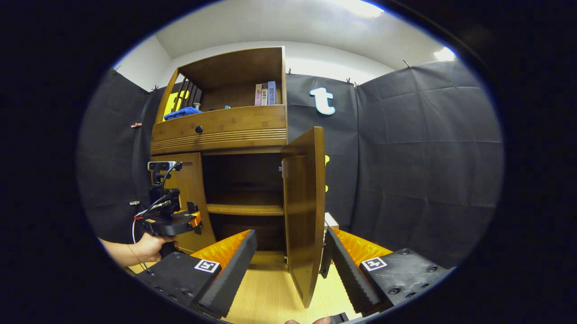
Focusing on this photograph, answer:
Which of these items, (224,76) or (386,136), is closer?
(224,76)

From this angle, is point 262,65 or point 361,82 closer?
point 262,65

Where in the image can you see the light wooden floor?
(271, 297)

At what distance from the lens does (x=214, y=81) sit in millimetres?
639

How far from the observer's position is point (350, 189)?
1057 millimetres

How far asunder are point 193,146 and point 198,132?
5.4 centimetres

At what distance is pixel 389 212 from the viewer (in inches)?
31.46

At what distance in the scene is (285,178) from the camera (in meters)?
0.372

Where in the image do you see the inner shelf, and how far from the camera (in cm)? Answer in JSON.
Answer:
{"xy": [245, 209], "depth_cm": 44.1}

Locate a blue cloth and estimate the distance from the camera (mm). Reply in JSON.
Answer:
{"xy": [183, 113], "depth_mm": 401}

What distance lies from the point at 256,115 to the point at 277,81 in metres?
0.480

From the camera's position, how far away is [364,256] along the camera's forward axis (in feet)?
0.247

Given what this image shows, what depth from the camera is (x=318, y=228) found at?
14.7 cm

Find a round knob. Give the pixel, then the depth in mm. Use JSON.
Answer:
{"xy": [199, 129], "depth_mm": 360}

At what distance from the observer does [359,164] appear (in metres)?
1.079

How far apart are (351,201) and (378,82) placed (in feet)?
3.836

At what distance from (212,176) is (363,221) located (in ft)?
3.875

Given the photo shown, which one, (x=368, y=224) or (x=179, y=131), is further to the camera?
(x=368, y=224)

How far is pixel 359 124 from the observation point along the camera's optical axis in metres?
1.081

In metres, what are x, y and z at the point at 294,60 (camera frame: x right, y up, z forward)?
(0.047, 1.089, 0.975)

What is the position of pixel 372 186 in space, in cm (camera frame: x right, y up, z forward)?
(63.9, -18.3, 96.5)
